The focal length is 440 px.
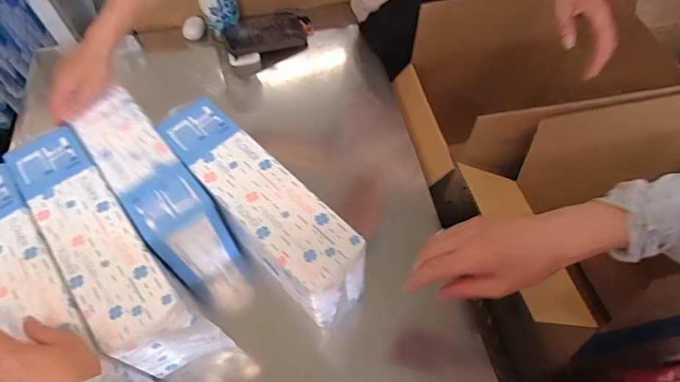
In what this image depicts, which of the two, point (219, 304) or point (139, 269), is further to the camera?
point (219, 304)

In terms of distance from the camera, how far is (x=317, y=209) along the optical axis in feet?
1.742

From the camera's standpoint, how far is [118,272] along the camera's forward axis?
498 mm

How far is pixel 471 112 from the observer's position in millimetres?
1078

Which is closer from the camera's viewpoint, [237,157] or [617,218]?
[617,218]

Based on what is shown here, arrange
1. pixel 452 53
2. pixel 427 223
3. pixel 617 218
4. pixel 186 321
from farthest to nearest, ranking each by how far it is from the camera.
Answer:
pixel 427 223
pixel 452 53
pixel 186 321
pixel 617 218

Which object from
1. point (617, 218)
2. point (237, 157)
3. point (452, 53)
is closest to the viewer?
point (617, 218)

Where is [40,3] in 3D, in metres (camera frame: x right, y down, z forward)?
(-0.779, -0.487, 1.143)

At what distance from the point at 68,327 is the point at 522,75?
0.963 metres

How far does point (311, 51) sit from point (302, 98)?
0.378 feet

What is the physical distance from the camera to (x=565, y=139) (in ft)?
2.195

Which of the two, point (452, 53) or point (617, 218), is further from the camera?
point (452, 53)

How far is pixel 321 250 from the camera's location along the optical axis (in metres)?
0.504

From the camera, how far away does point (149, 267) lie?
0.501 metres

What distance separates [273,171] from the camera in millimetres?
561

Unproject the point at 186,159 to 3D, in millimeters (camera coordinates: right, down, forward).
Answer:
(-202, -42, 582)

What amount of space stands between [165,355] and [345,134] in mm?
675

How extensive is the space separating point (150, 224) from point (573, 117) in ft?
1.929

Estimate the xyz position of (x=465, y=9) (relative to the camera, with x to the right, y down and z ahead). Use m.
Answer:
(0.226, -0.328, 0.794)

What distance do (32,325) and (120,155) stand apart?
9.10 inches

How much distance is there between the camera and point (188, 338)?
20.34 inches

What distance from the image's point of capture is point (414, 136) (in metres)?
0.814

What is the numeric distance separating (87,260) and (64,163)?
157 millimetres
